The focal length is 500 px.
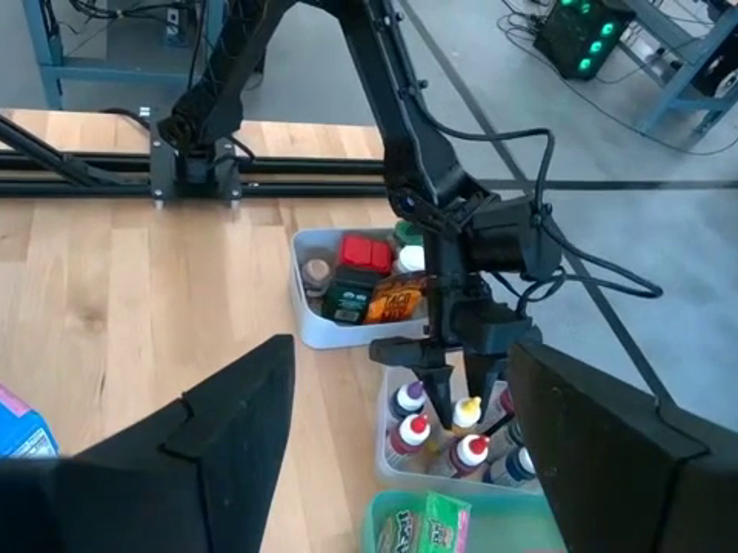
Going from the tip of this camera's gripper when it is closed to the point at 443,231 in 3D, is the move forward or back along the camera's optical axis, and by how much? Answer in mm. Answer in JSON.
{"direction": "forward", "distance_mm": 374}

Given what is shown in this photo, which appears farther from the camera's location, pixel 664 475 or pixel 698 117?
pixel 698 117

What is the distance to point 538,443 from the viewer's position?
3.68 inches

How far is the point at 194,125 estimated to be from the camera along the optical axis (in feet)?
2.098

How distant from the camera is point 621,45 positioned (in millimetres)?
3677

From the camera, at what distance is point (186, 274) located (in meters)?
0.650

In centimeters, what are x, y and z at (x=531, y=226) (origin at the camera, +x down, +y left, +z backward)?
(-4.4, -14.3, -44.3)

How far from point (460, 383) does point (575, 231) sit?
1.963 m

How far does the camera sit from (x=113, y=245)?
2.119 feet

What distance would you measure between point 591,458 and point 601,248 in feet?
8.098

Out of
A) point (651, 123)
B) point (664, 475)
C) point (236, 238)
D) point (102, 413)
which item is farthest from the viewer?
point (651, 123)

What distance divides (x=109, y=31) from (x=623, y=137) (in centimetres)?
279.8

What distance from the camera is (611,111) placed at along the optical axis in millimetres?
3221

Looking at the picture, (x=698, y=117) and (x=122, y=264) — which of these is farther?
(x=698, y=117)

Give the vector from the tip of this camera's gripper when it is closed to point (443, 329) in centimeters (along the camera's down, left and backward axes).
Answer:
(3.4, -6.5, -38.5)

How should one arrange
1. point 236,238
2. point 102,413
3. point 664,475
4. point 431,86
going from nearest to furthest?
point 664,475
point 102,413
point 236,238
point 431,86

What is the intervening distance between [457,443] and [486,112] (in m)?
2.595

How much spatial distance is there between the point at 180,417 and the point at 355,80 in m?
2.805

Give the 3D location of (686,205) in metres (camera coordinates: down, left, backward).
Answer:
(-0.390, -1.732, -2.734)

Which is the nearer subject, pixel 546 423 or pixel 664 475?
pixel 664 475

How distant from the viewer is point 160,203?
70.1 cm

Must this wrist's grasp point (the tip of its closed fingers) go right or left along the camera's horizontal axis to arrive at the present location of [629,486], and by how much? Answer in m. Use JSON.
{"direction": "right", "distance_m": 0.026}

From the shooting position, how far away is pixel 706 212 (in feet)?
9.001

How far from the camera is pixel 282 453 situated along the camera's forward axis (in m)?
0.095

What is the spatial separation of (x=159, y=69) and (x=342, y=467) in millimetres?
1801

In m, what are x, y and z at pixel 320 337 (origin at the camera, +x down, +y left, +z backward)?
(0.074, 0.059, -0.609)

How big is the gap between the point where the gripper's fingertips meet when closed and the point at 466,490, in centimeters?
46.3
